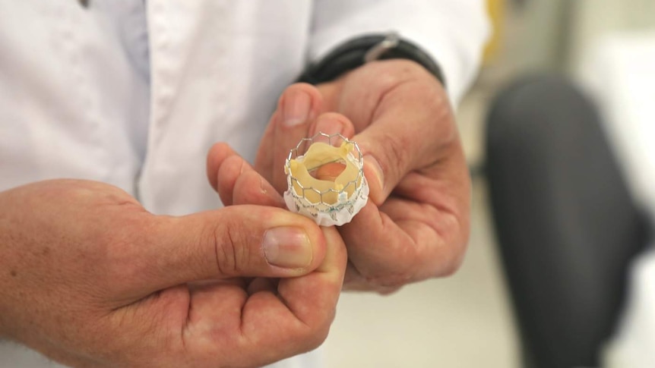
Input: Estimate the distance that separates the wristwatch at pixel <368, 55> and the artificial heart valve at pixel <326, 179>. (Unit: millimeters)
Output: 124
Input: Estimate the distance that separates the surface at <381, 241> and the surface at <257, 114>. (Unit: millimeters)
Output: 114
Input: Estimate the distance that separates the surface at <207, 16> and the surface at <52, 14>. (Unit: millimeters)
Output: 66
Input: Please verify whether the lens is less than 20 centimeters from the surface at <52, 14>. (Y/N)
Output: N
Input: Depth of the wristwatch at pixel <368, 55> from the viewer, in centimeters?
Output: 39.9
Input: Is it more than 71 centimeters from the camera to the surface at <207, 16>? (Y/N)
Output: N
